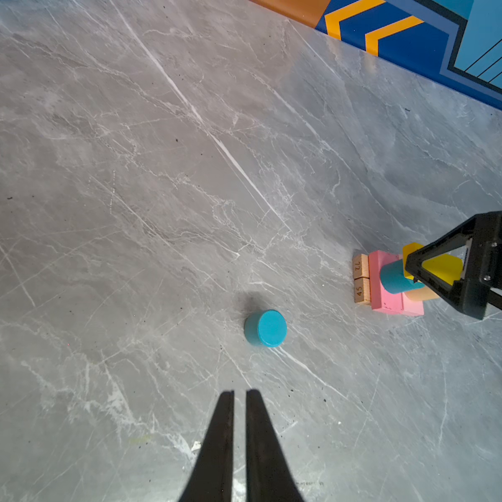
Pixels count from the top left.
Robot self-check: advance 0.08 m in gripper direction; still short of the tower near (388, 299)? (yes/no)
yes
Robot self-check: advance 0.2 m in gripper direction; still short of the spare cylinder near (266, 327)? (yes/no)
no
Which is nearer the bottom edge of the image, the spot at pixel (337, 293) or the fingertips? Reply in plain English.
The fingertips are closer to the bottom edge than the spot at pixel (337, 293).
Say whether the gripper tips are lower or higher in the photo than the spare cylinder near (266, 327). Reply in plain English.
The gripper tips are lower in the photo.
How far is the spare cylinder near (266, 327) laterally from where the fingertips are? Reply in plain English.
Measured sideways from the fingers, the position of the spare cylinder near (266, 327) is 2.3 cm to the right.
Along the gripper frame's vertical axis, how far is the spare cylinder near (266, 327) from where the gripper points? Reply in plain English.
For the arm to point straight at the spare cylinder near (266, 327), its up/down shift in the gripper's frame is 7.5 cm down.
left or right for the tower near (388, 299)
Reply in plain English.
Compared with the jaws, the tower near (388, 299) is off to the right.
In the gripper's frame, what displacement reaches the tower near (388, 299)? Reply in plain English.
Using the gripper's own axes, the move from the fingertips to the tower near (388, 299) is 15.6 cm to the right, 8.9 cm down and 17.4 cm forward.
